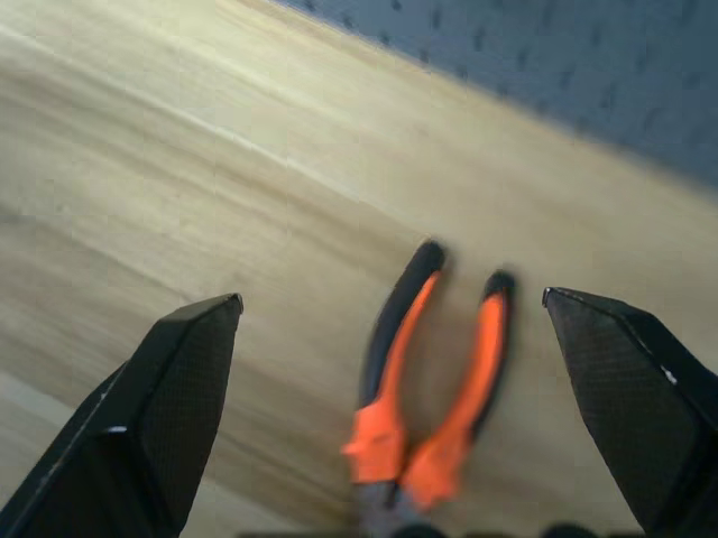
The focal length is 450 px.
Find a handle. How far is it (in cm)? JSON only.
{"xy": [375, 448], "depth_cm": 15.2}
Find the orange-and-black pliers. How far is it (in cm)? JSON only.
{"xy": [397, 488], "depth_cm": 15.1}
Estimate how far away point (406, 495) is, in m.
0.150
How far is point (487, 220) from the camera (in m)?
0.212
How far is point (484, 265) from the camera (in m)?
0.202
